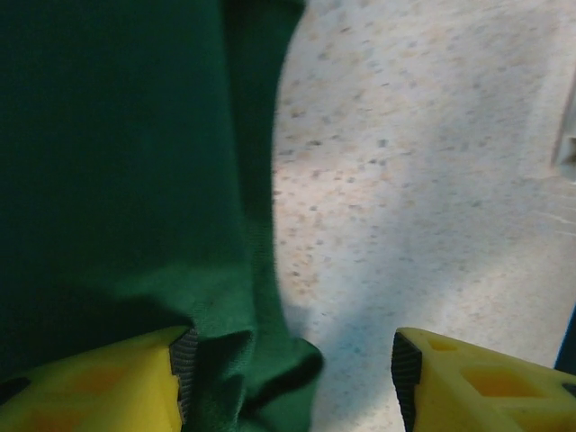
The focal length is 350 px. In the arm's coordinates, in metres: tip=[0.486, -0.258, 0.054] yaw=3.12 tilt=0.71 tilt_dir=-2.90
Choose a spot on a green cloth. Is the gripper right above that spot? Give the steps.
Green cloth: pixel (137, 105)
Spot straight below the gripper: (241, 303)
Offset right in the picture ≈ -0.025 m
Offset up in the picture ≈ 0.060 m
Picture right, in the arm's axes = (cos(yaw), sin(yaw)) = (cos(3.12), sin(3.12)) = (-1.000, 0.022)
Picture up, in the arm's axes = (-sin(yaw), cos(yaw)) = (-0.022, -1.000)
Move = offset right × picture right + offset up × picture up = -0.025 × (-1.000, 0.022) + 0.060 × (-0.022, -1.000) = (0.024, -0.061) m
Goal = tip + move = (0.486, -0.258) + (0.024, -0.061) = (0.510, -0.319) m
Length of the move = √(0.024² + (-0.061)²) = 0.066 m
Lined up (within 0.02 m)? 0.066 ≥ 0.02, so no
